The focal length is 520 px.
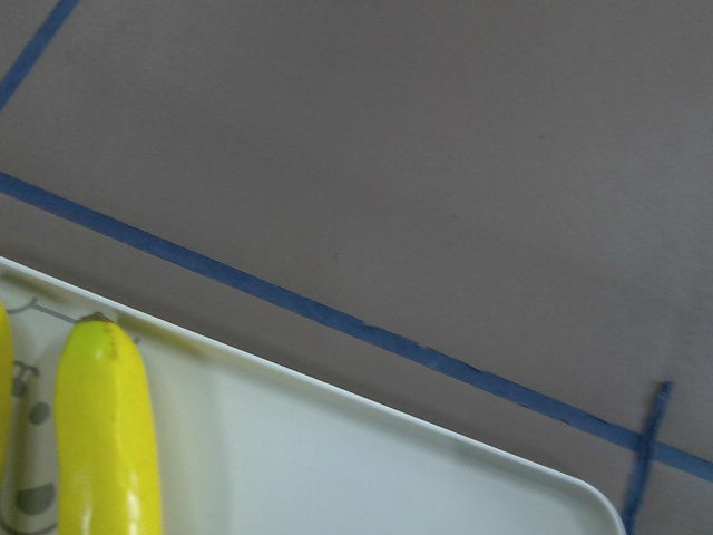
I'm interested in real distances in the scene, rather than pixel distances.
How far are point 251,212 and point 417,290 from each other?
3.95 inches

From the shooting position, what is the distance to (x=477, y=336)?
281 millimetres

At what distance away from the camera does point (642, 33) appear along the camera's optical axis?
347mm

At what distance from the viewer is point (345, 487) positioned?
0.827 ft

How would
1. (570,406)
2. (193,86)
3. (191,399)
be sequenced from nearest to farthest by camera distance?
(191,399) → (570,406) → (193,86)

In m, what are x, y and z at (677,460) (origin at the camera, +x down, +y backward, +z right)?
(0.103, -0.278, 0.173)

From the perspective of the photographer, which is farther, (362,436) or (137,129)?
(137,129)

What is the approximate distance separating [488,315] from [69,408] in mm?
208

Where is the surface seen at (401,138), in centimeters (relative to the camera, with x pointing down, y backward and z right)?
(-7.8, -30.6, 2.6)

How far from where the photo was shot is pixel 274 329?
0.269m

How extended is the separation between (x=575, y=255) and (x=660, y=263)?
5.3 cm

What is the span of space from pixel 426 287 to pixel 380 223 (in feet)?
0.144

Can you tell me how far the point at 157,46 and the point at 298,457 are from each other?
0.244m

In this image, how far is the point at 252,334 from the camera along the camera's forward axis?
26.7cm

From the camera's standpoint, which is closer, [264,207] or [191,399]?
[191,399]

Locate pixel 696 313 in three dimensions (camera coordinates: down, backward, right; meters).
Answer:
(0.025, -0.301, 0.198)

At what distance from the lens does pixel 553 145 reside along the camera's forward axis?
317 millimetres

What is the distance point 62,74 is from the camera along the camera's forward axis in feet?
0.956

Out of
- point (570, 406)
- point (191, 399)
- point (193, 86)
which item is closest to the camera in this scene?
point (191, 399)

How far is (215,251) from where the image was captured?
10.85 inches

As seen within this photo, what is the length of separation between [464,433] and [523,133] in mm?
181

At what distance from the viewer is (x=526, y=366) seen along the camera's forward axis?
280 millimetres
